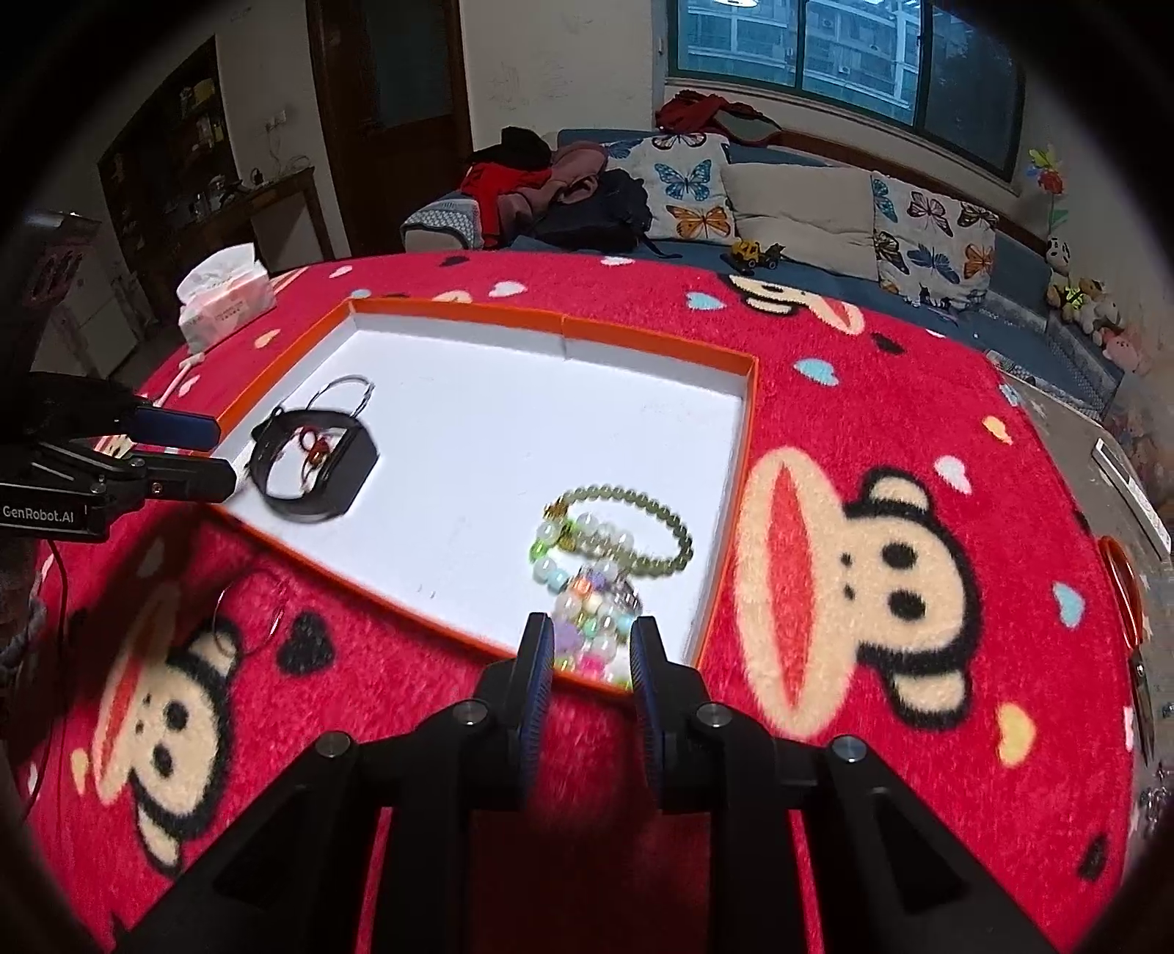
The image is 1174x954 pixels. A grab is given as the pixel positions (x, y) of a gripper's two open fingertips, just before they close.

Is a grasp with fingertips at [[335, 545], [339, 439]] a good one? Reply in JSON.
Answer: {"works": false, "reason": "finger_hits_object"}

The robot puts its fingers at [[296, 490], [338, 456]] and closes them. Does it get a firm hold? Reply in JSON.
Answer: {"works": false, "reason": "slips"}

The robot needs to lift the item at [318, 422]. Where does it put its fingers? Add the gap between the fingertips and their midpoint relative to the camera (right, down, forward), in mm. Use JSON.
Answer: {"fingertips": [[260, 520], [377, 429]], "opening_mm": 86, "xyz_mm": [-148, -19, 216]}

